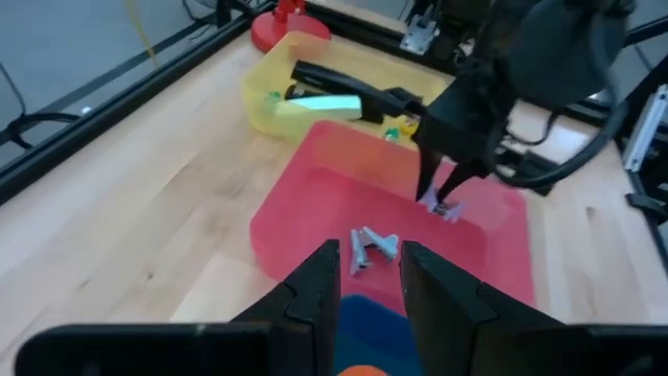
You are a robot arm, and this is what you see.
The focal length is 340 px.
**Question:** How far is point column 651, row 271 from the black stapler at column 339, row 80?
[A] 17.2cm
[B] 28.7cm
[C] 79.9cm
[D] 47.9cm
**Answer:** [D]

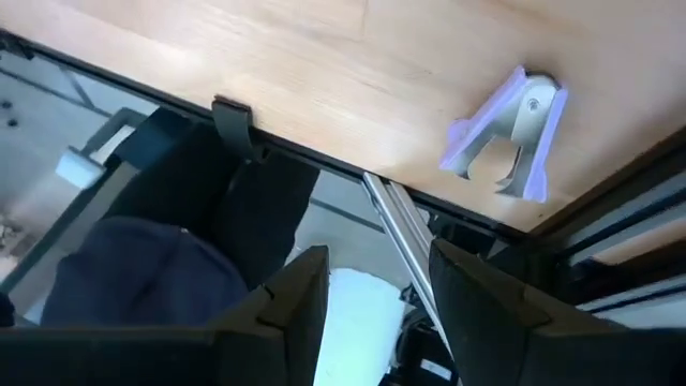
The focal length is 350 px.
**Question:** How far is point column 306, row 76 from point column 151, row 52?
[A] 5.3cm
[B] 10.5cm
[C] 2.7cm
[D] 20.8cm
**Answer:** [B]

